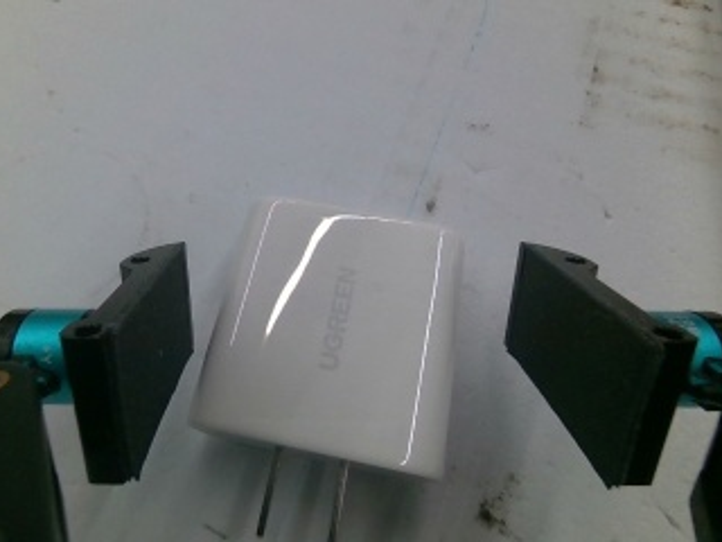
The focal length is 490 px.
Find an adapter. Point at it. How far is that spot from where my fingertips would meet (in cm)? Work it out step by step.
Where the fingertips would meet: at (348, 303), depth ≈ 11.4 cm
Adapter: at (326, 382), depth ≈ 8.7 cm
Ahead = object depth - fingertip depth = 8.7 - 11.4 = -2.7 cm
Right of the fingertips ≈ -0.6 cm
Down from the fingertips ≈ 1.2 cm
Total distance = √(ahead² + right² + down²) = √((-2.7)² + (-0.6)² + 1.2²) = 3.0 cm
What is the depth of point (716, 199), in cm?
13.6
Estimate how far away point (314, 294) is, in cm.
9.4
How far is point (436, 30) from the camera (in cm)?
16.1
